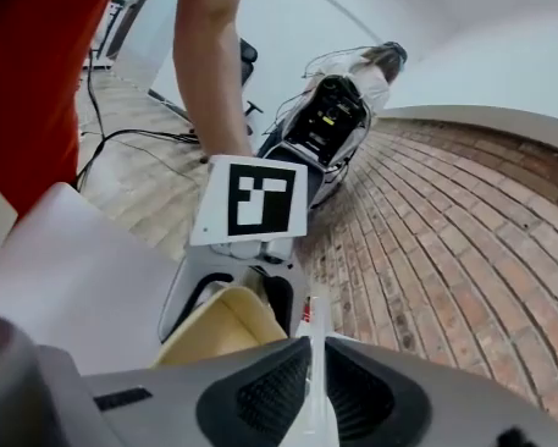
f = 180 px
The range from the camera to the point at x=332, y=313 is 64.8 cm.
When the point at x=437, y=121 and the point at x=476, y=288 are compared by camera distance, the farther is the point at x=437, y=121.
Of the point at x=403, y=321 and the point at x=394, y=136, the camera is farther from the point at x=394, y=136.
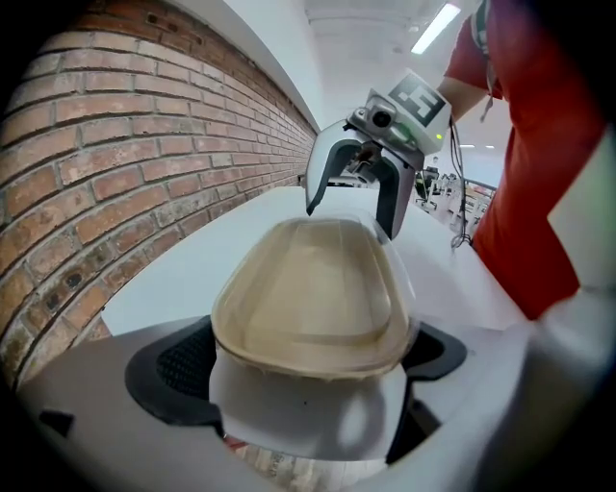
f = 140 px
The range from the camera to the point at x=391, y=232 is 14.4 cm.
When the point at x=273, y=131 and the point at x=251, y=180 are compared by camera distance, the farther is the point at x=273, y=131.
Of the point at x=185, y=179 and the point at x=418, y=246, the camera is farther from the point at x=185, y=179.
